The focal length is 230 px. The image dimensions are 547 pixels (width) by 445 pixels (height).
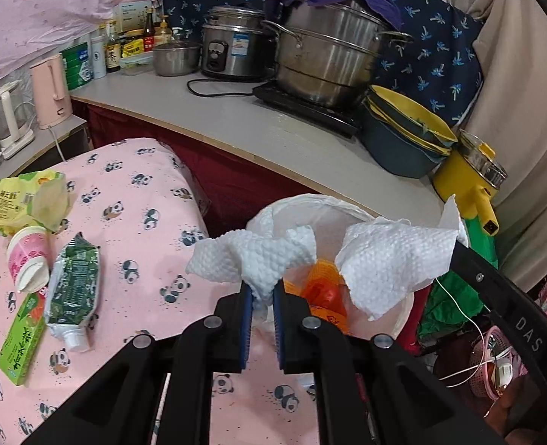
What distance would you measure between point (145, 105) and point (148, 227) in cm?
37.9

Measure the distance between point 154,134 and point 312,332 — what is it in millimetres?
569

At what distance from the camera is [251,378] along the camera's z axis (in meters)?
0.195

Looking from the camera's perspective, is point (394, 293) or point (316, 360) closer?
point (316, 360)

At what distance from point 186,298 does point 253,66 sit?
2.306 ft

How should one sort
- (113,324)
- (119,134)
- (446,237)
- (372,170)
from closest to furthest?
(446,237)
(113,324)
(372,170)
(119,134)

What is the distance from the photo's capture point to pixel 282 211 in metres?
0.343

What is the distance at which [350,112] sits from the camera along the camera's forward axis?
0.523 metres

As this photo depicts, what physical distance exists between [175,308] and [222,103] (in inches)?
19.18

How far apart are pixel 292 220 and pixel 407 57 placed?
751 mm

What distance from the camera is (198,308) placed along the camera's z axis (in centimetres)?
23.1

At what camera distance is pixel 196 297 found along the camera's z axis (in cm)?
23.8

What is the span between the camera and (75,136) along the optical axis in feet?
1.597

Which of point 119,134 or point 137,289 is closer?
point 137,289

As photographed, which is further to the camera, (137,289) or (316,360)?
(137,289)

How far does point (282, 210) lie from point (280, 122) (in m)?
0.263

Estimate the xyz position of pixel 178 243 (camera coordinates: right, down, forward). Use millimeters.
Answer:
(-120, 28, 278)

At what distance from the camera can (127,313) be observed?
207 mm

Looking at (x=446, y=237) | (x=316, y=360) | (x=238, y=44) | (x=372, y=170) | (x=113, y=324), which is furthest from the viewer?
(x=238, y=44)

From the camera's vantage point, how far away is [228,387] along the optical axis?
18.4 centimetres

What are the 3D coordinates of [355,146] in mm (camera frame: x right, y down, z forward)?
(194, -177, 502)

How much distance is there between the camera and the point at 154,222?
29.0 centimetres

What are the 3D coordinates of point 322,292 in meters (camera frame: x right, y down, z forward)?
(0.091, 0.130, 0.411)
